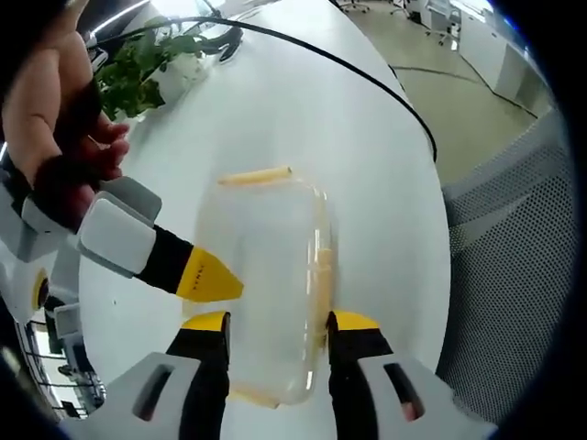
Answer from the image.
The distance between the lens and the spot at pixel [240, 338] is 19.4 cm.
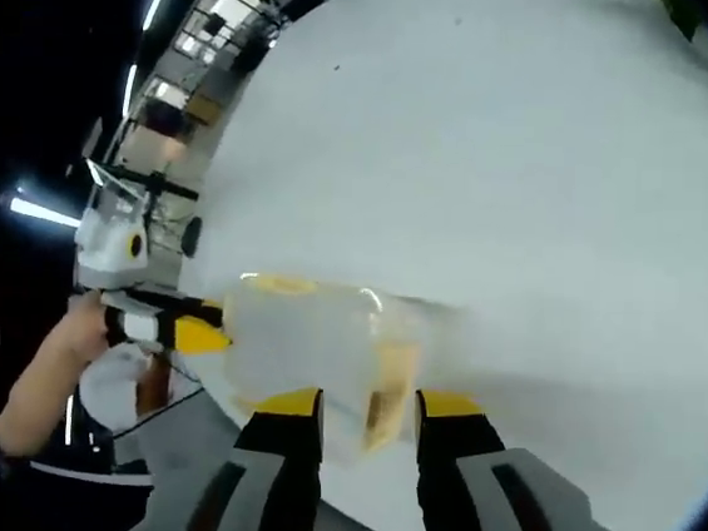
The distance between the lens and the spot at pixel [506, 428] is 13.3 cm.
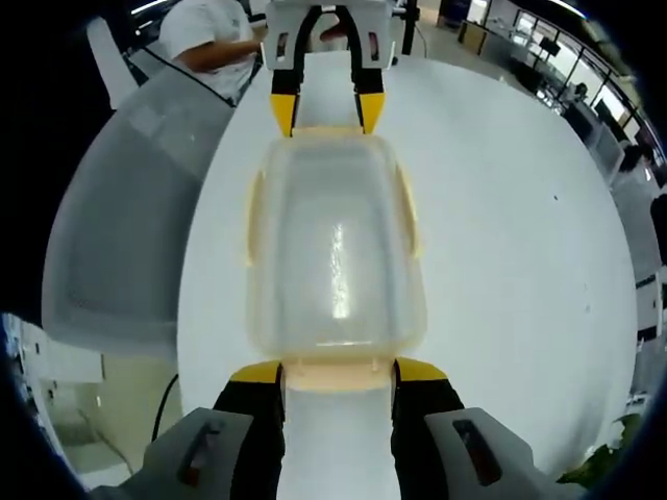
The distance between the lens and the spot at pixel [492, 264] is 21.3 cm.
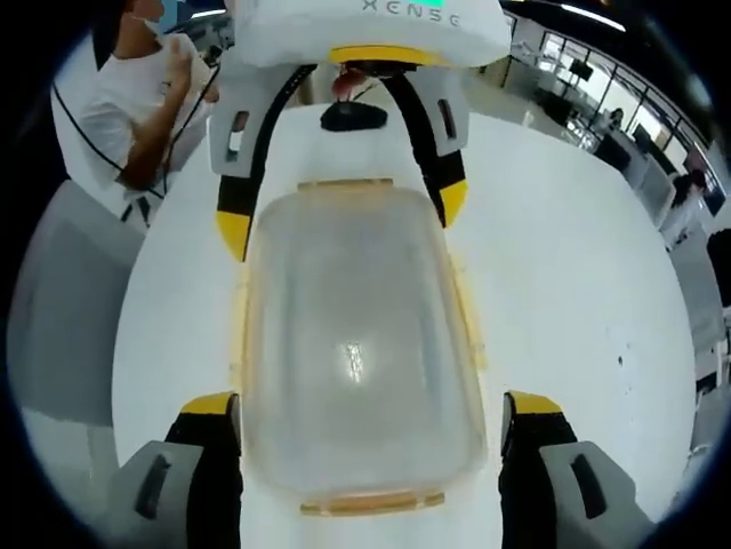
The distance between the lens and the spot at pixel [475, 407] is 15.3 cm.
